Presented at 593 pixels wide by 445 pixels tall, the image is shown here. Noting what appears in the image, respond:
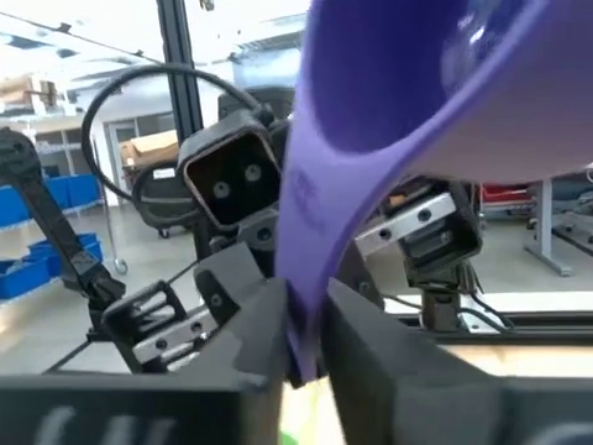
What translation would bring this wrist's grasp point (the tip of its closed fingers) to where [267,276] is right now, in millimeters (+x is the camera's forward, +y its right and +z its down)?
(84, -15, 7)

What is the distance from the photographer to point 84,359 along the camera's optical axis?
2191 millimetres

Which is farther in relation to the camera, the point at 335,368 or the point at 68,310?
the point at 68,310

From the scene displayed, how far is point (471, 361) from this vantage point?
569 millimetres

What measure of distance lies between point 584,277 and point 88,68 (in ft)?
14.181

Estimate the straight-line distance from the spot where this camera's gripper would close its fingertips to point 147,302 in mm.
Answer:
118

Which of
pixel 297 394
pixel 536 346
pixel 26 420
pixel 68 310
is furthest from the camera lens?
pixel 68 310

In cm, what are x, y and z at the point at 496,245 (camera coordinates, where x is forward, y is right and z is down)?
(357.0, 169.0, 19.7)

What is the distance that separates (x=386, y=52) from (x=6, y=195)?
312.5cm

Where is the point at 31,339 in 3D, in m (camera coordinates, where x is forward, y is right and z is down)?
(2.485, -1.752, 0.773)

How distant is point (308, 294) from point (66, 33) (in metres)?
4.346

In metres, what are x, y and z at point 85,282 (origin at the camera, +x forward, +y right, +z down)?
(0.690, -0.380, 0.108)

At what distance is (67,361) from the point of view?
7.213 feet

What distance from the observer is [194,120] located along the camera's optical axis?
1.966 ft

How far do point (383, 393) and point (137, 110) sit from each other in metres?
3.967

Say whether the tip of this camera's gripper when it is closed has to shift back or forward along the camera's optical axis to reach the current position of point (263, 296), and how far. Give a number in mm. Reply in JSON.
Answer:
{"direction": "back", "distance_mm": 19}

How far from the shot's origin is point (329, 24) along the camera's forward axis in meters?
0.098

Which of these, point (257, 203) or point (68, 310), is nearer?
point (257, 203)

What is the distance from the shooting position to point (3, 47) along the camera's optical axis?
10.812 ft

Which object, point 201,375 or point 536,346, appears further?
point 536,346

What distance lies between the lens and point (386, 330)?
75mm

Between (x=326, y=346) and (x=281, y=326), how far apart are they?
2.3 centimetres

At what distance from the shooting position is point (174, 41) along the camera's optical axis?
1.906 feet

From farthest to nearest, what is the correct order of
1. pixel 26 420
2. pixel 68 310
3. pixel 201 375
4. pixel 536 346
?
pixel 68 310 → pixel 536 346 → pixel 201 375 → pixel 26 420

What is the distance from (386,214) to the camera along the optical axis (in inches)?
7.89

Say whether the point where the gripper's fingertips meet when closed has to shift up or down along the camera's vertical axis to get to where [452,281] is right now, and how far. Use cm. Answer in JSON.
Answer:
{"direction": "down", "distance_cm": 6.6}
